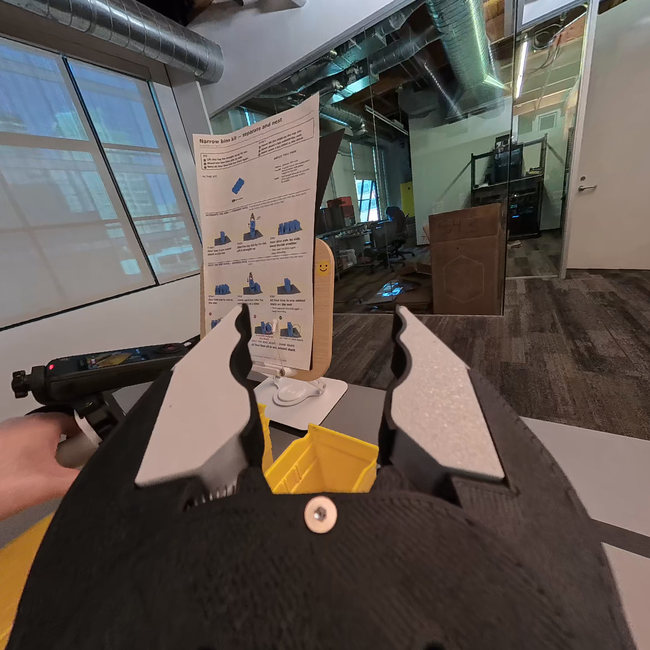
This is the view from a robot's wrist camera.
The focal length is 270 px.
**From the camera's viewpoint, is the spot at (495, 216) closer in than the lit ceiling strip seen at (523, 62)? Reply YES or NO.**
YES

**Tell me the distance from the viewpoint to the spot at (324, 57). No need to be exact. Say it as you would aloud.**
two hundred eighty-seven centimetres

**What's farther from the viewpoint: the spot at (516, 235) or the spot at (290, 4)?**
the spot at (516, 235)

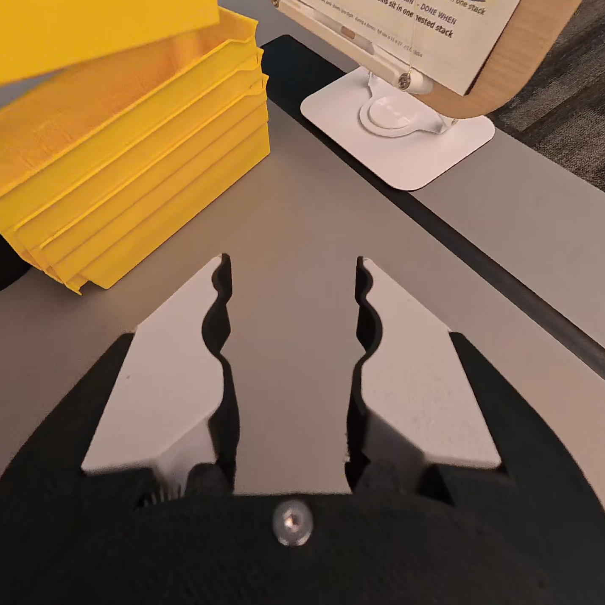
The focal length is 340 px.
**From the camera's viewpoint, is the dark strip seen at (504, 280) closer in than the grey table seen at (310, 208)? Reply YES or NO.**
YES

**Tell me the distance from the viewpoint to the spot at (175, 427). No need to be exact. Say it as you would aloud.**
seven centimetres

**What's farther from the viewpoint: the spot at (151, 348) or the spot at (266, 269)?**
the spot at (266, 269)

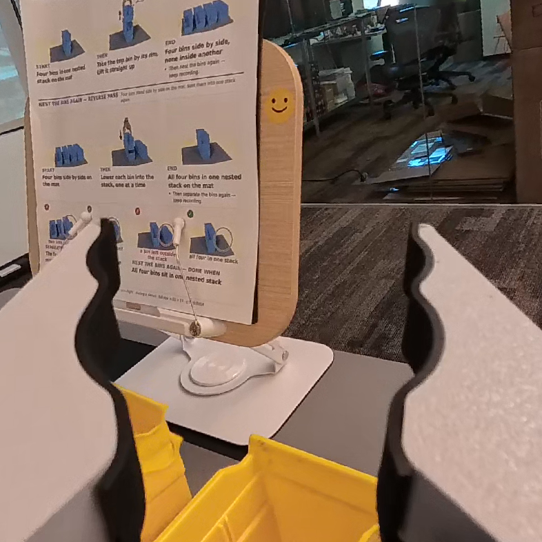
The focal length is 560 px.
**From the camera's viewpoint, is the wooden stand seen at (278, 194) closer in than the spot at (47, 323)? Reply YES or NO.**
NO

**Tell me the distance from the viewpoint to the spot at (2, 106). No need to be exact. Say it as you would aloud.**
three hundred twenty-seven centimetres

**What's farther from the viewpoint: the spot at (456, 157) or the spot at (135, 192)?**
the spot at (456, 157)

